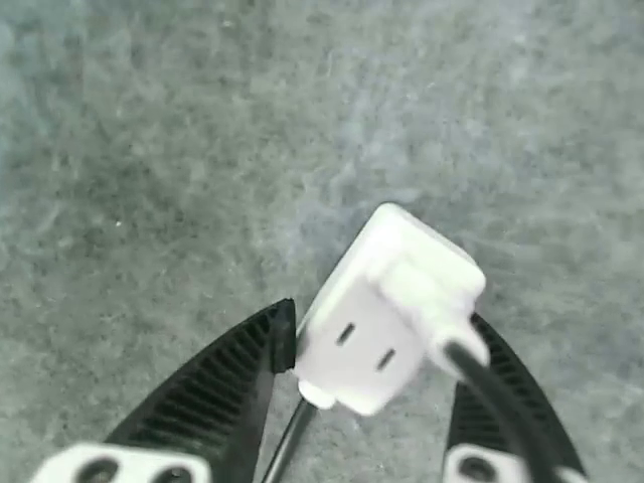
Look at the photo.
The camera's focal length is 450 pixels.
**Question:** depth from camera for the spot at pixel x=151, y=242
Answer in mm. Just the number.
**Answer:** 124

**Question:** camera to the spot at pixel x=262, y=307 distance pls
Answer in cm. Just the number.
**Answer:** 12.9

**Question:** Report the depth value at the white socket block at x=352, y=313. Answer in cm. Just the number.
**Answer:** 10.6

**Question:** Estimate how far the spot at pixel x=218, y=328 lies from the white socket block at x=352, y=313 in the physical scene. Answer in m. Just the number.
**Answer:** 0.046

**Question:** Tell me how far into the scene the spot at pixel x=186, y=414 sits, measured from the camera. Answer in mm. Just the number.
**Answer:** 86

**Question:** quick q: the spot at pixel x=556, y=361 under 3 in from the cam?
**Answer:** No

